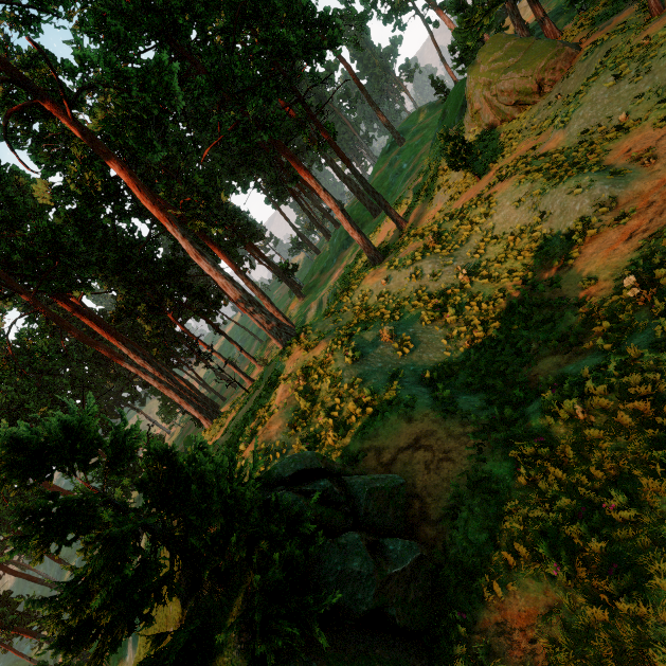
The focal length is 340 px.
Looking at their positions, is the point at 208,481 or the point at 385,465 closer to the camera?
the point at 208,481

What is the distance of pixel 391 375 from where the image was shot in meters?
11.8

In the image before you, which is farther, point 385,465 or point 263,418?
point 263,418

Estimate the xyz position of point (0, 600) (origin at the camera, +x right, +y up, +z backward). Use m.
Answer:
(-45.26, -36.51, -45.78)

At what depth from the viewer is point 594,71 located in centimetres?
1446

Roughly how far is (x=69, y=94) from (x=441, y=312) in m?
29.2

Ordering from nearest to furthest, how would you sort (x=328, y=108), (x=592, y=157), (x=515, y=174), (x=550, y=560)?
(x=550, y=560), (x=592, y=157), (x=515, y=174), (x=328, y=108)

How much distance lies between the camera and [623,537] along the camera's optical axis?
16.0ft

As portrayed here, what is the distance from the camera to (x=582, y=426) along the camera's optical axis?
20.1 ft

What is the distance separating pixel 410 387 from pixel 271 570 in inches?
324

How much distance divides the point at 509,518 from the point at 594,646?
192 cm

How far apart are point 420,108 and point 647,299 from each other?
58388 mm

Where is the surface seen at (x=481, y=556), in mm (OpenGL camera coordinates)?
(2612, -3934, -5951)

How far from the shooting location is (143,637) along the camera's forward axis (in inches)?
214

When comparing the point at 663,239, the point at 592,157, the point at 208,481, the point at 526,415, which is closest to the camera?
the point at 208,481

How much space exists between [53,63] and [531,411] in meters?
34.5

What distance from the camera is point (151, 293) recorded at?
37348 millimetres

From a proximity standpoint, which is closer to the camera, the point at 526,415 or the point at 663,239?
the point at 526,415

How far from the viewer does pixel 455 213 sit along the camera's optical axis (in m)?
16.9

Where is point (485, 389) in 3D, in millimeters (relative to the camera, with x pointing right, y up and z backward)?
(4503, -1660, -10002)

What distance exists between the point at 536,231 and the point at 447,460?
9.97m

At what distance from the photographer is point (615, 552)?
4.83 m

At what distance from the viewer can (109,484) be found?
47.9 meters
